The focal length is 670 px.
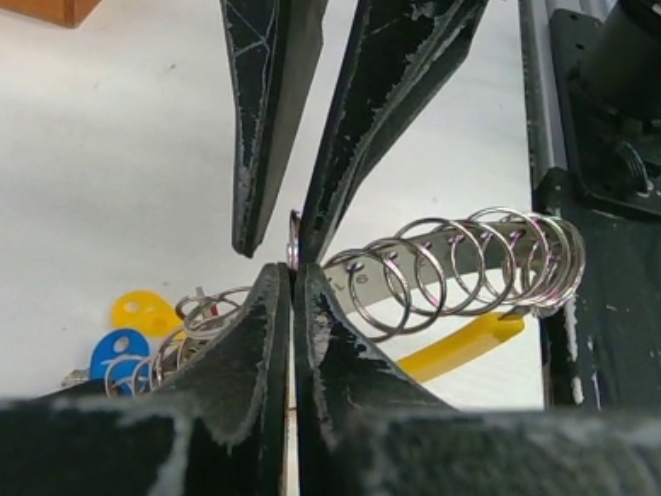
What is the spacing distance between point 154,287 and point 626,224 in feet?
0.797

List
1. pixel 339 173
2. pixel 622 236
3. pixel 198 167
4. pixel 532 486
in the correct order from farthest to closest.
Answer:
pixel 622 236 > pixel 198 167 > pixel 339 173 > pixel 532 486

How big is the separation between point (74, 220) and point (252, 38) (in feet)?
0.583

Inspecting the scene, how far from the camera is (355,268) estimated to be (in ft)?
0.493

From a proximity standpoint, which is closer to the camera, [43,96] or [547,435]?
[547,435]

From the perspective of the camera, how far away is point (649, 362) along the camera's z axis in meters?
0.300

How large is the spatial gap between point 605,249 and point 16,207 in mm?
279

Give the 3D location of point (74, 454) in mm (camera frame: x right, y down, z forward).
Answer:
(-12, 10, 32)

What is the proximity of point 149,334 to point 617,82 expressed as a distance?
0.977 feet

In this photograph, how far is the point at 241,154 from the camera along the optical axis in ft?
0.490

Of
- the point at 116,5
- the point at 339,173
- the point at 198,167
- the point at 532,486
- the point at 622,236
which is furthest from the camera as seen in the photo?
the point at 116,5

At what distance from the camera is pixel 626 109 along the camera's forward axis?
0.390m

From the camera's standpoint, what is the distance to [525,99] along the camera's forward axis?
1.357 ft

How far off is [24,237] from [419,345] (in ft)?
0.552

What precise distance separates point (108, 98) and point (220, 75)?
0.064m

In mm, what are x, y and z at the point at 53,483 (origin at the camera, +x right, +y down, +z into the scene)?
(-13, 11, 32)

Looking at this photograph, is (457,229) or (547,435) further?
(457,229)

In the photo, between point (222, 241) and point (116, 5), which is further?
point (116, 5)

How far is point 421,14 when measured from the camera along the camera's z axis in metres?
0.120

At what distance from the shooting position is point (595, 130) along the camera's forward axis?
38.7 centimetres

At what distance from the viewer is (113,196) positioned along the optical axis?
29.3 centimetres

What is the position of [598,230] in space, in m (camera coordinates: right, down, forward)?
(0.137, -0.009, 0.346)

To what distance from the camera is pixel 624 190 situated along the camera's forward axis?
359mm
